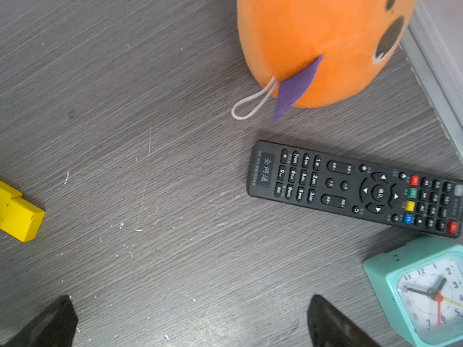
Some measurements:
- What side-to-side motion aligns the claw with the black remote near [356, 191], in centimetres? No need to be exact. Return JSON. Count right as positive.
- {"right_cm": 13}
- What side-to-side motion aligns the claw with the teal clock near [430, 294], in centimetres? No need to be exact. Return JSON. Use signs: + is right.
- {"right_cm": 17}
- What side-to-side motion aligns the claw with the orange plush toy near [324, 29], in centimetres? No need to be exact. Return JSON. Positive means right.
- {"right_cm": 7}
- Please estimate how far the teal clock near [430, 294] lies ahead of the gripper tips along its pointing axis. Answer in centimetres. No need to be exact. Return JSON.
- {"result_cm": 6}
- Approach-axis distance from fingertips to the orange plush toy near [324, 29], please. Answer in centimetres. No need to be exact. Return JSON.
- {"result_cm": 9}
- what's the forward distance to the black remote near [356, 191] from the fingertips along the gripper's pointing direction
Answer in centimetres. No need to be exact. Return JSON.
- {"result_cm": 10}
